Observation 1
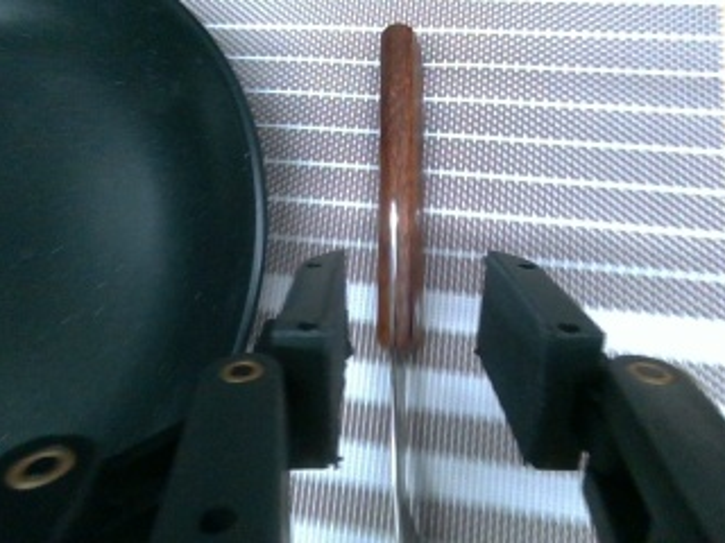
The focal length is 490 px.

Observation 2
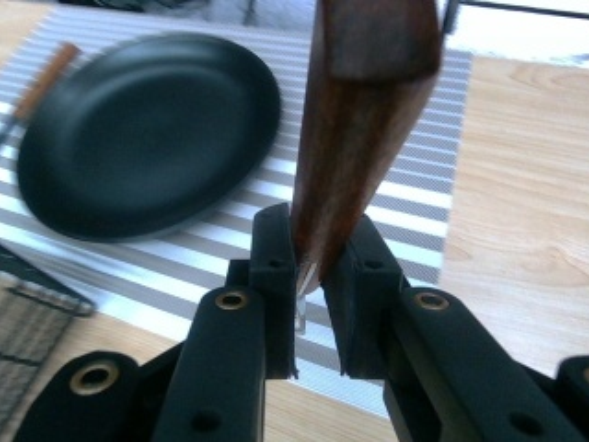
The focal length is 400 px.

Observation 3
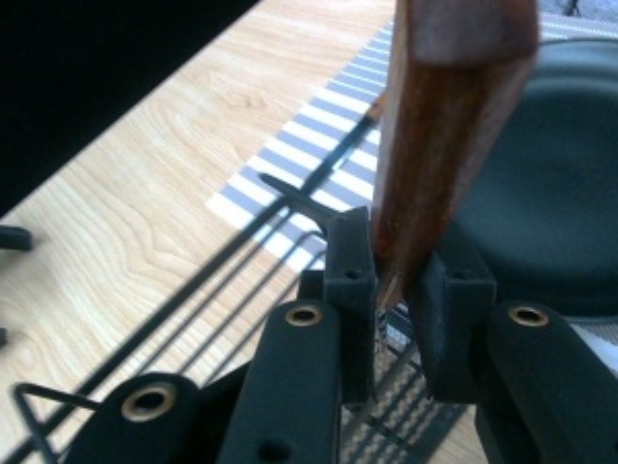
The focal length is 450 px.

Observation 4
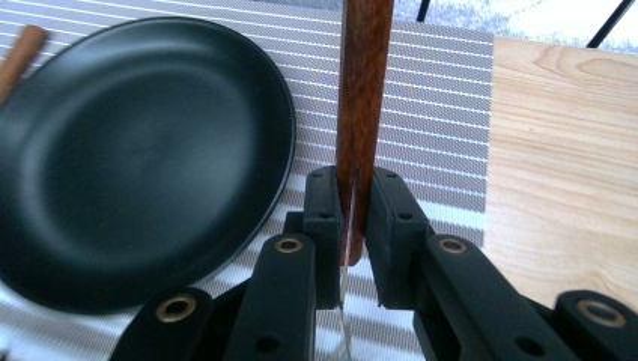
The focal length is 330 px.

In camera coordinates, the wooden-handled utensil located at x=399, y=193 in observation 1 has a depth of 126 millimetres.
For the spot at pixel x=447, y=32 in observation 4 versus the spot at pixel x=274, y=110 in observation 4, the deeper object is the spot at pixel x=447, y=32 in observation 4.
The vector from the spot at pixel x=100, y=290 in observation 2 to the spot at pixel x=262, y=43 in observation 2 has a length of 265 millimetres.
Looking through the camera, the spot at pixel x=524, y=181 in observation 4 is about 214 millimetres away.
